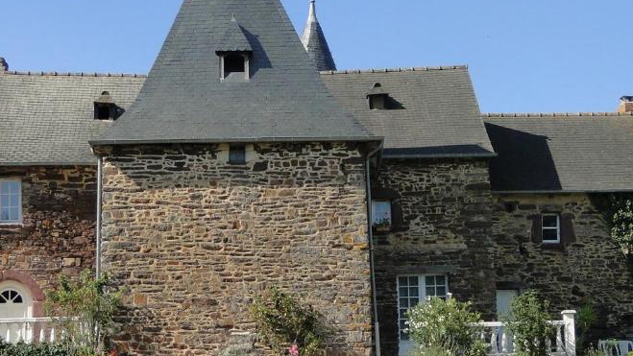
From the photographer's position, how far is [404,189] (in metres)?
22.6

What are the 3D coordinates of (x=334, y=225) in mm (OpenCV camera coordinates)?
(331, 873, 18968)

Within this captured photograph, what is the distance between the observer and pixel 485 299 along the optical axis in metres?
22.2

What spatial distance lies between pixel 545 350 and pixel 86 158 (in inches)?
393

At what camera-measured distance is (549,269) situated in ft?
77.0

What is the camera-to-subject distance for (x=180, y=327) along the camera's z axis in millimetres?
18499

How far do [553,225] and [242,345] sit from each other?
8.79 m

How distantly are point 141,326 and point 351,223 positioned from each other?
4184mm

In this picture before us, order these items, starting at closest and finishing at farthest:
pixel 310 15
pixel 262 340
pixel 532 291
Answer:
1. pixel 262 340
2. pixel 532 291
3. pixel 310 15

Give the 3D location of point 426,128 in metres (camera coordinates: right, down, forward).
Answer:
(2.47, -1.12, 23.43)

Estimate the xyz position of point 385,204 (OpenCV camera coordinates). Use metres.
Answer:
(1.50, 0.58, 22.73)

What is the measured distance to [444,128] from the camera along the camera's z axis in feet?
76.8

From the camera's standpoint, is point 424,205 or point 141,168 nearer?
point 141,168

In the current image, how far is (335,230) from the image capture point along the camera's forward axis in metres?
19.0

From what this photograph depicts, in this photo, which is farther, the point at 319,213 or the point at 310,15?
the point at 310,15

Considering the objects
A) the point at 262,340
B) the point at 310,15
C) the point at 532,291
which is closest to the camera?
the point at 262,340

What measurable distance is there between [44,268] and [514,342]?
961 cm

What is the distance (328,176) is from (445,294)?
15.8 ft

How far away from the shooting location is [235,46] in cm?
2002

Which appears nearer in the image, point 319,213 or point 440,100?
point 319,213

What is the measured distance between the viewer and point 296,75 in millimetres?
20143

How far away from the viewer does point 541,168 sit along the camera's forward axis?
2423cm

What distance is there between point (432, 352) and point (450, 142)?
20.4 feet
